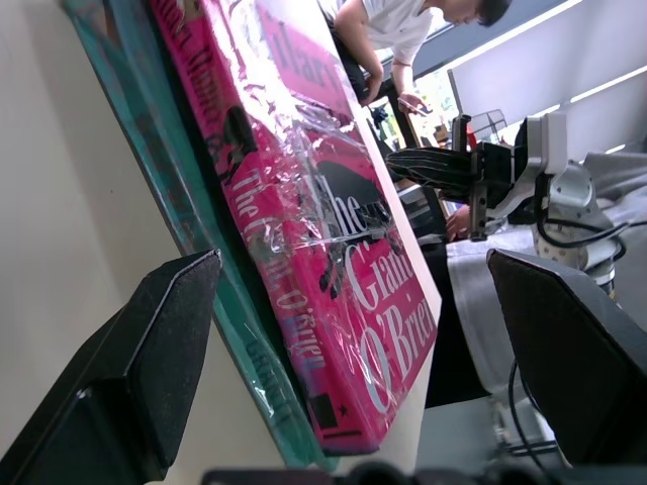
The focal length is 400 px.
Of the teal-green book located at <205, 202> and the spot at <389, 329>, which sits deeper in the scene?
spot at <389, 329>
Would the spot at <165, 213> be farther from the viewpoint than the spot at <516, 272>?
yes
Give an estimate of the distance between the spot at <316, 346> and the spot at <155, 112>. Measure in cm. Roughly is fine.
13
